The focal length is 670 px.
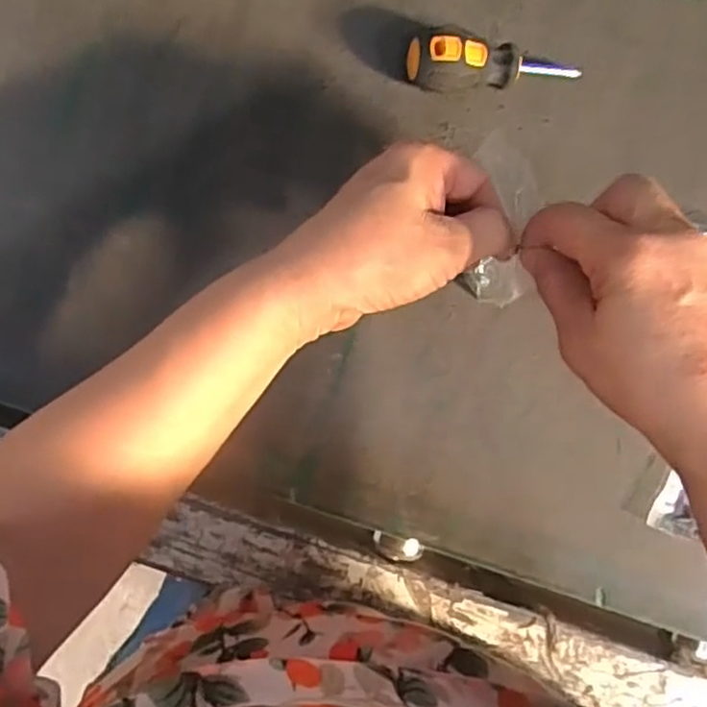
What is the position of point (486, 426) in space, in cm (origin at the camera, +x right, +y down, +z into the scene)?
(7.9, 4.3, 39.6)

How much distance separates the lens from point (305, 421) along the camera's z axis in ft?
1.282

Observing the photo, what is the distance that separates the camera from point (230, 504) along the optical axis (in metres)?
0.400

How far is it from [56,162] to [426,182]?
0.221m

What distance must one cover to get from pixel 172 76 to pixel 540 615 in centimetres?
38.4

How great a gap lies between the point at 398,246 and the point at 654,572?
0.892 feet

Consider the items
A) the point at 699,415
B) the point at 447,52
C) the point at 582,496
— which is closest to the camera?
the point at 699,415

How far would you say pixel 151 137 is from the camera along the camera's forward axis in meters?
0.380

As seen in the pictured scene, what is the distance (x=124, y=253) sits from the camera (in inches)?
15.06

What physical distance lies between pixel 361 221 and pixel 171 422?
111 mm

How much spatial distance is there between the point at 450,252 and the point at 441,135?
142 millimetres

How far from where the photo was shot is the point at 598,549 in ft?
1.323

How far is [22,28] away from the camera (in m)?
0.376

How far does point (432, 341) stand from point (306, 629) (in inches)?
6.79

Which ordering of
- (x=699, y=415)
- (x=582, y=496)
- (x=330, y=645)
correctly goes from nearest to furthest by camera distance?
(x=699, y=415), (x=330, y=645), (x=582, y=496)

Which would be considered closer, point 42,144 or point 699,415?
point 699,415

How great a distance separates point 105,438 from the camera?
25.4 cm

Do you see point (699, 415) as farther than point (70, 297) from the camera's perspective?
No

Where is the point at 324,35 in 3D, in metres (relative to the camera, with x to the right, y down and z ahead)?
(-0.017, -0.186, 0.391)

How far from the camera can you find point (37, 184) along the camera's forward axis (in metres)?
0.378

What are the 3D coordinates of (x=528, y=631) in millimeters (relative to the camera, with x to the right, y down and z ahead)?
(106, 169, 406)

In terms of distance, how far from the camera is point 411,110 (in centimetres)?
39.3
